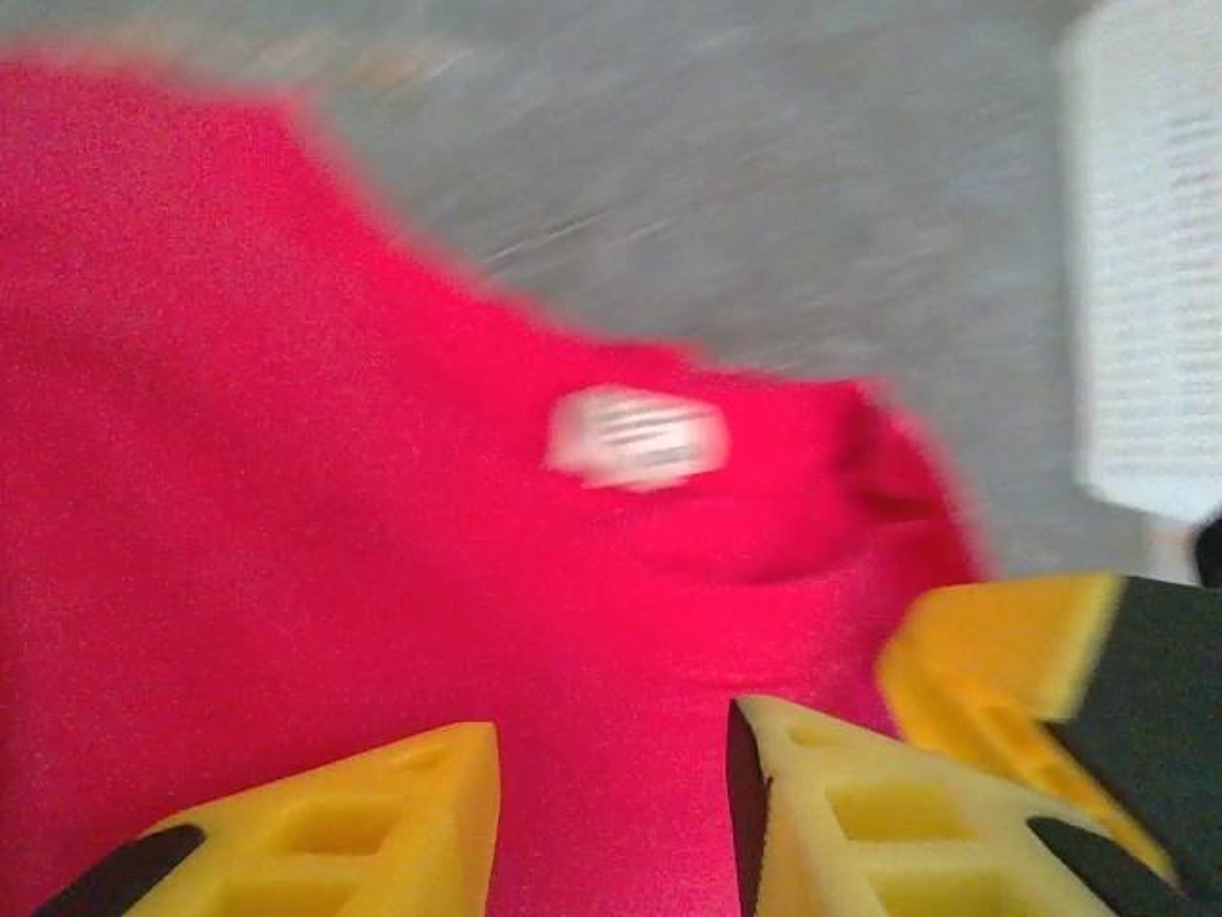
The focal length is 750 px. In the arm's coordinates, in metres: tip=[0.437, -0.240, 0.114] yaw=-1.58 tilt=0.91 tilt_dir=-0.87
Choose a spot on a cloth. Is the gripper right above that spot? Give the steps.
Cloth: pixel (294, 549)
Where the gripper would land: (355, 666)
Gap right in the picture: about -0.013 m
Gap up in the picture: about 0.023 m
Picture right, in the arm's axes = (cos(yaw), sin(yaw)) = (cos(-1.58), sin(-1.58)) = (-0.009, -1.000)
Picture up, in the arm's axes = (-sin(yaw), cos(yaw)) = (1.000, -0.009)
Move = gap right * picture right + gap up * picture up = -0.013 * (-0.009, -1.000) + 0.023 * (1.000, -0.009) = (0.023, 0.013) m
New position = tip + move = (0.437, -0.240) + (0.023, 0.013) = (0.460, -0.227) m
Length of the move = sqrt(0.023^2 + 0.013^2) = 0.026 m
Lined up (within 0.02 m)? 0.026 >= 0.02, so no
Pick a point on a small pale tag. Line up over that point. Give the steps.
Small pale tag: pixel (621, 438)
Where the gripper would land: (355, 666)
Gap right in the picture: about 0.062 m
Gap up in the picture: about 0.049 m
Picture right, in the arm's axes = (cos(yaw), sin(yaw)) = (cos(-1.58), sin(-1.58)) = (-0.009, -1.000)
Picture up, in the arm's axes = (-sin(yaw), cos(yaw)) = (1.000, -0.009)
Move = gap right * picture right + gap up * picture up = 0.062 * (-0.009, -1.000) + 0.049 * (1.000, -0.009) = (0.048, -0.062) m
New position = tip + move = (0.437, -0.240) + (0.048, -0.062) = (0.485, -0.302) m
Length of the move = sqrt(0.048^2 + (-0.062)^2) = 0.078 m
Lined up before moving (within 0.02 m)? 0.078 >= 0.02, so no
